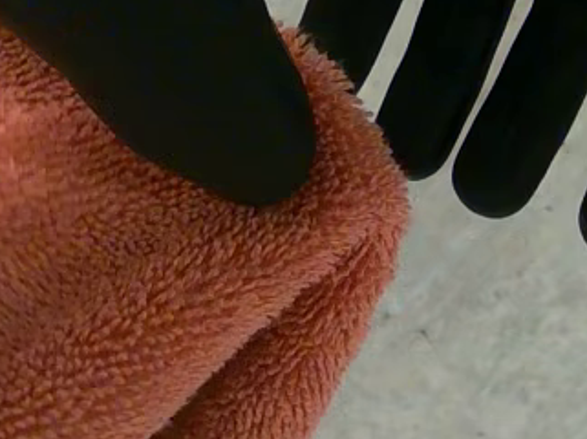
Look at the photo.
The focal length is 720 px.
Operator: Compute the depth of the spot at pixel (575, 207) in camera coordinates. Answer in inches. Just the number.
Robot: 24.0
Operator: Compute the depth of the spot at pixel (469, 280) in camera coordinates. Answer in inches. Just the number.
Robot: 25.5
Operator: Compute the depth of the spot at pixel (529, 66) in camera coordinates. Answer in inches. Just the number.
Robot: 5.1
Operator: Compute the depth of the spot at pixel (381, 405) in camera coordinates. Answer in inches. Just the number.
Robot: 26.6
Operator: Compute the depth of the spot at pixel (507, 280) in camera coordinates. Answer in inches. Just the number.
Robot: 24.8
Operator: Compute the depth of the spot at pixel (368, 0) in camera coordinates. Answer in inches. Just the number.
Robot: 5.4
